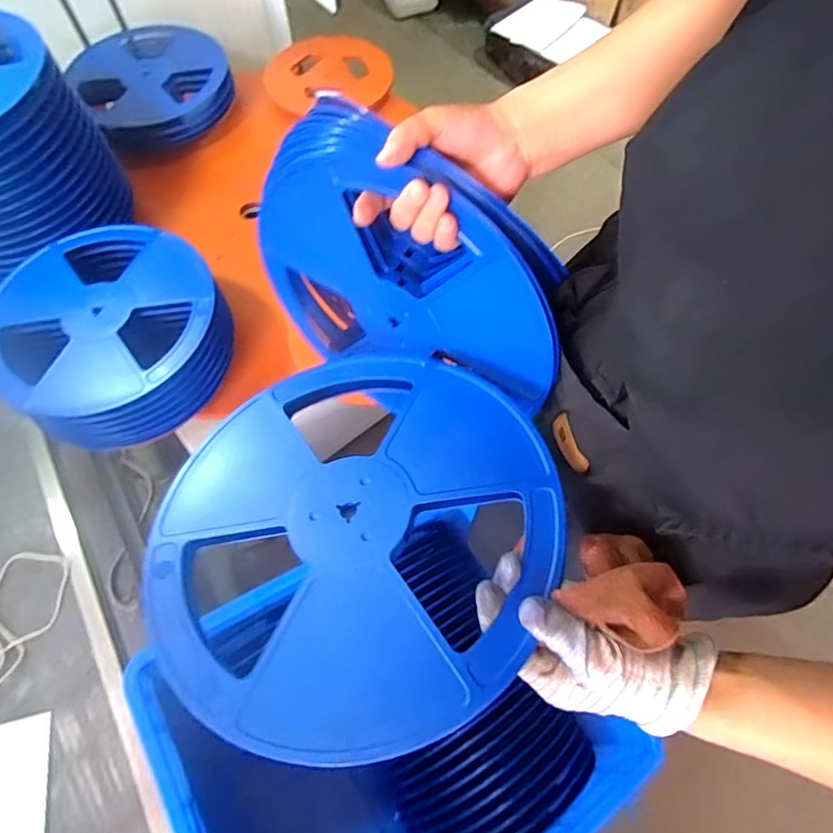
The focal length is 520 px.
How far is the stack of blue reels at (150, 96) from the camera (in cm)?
106.9
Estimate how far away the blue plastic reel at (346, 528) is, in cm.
40.9
